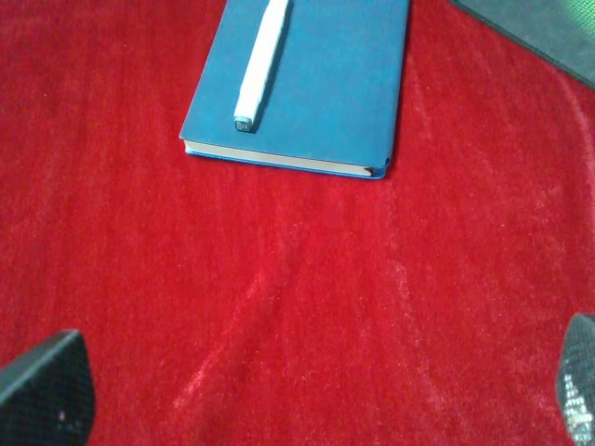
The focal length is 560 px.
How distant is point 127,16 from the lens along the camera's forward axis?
0.518 metres

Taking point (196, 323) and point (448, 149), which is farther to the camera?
point (448, 149)

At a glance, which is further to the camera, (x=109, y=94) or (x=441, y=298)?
(x=109, y=94)

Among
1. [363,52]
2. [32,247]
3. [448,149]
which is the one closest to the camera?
[32,247]

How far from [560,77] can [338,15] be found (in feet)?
0.627

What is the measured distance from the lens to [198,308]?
0.371 meters

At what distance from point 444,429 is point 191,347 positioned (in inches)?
6.31

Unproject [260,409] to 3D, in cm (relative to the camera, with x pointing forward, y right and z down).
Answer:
(33.7, -2.1, 11.3)

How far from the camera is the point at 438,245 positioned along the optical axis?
15.44 inches

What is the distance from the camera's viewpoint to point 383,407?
337 mm

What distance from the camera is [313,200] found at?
41.3cm

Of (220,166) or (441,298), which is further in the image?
(220,166)

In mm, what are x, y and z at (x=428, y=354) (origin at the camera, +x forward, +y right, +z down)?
(353, 81, 84)

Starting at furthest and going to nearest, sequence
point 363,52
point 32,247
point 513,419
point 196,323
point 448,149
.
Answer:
point 363,52 → point 448,149 → point 32,247 → point 196,323 → point 513,419

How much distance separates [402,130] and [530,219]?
0.381 feet

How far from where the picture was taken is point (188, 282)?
1.248 feet

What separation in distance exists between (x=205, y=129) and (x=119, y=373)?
18.4 centimetres

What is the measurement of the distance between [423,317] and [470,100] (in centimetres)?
19.4

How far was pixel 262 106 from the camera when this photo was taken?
0.434 metres

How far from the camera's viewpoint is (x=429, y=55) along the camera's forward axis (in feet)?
1.596

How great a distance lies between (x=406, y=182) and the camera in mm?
420

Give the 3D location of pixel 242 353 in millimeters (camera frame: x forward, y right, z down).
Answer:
(355, -34, 84)

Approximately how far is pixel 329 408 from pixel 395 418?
0.128 feet
